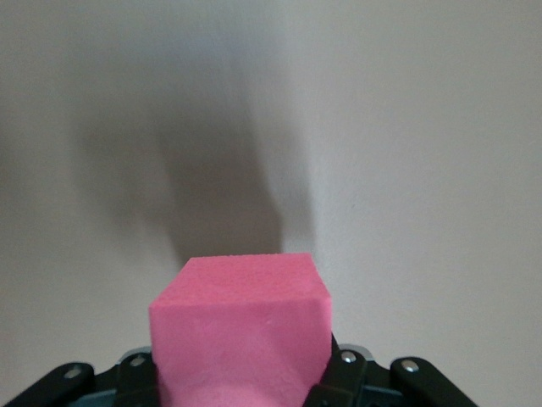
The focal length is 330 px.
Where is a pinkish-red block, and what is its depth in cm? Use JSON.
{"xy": [241, 322], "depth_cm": 10.6}
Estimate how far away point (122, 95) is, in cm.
19.9
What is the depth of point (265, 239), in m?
0.22
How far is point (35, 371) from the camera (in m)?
0.22
